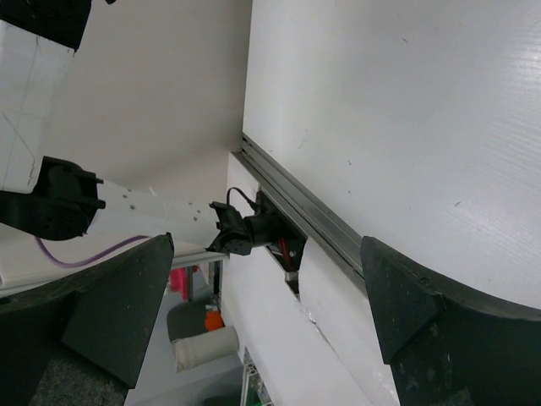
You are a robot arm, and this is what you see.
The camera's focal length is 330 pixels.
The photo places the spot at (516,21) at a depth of 254mm.
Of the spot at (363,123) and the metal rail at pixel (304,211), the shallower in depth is the spot at (363,123).
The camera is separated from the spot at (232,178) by 864mm.
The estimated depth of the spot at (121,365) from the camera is 103mm.
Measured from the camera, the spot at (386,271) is 114mm away.
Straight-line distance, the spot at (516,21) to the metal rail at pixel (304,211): 384mm.
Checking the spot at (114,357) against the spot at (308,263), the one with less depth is the spot at (114,357).
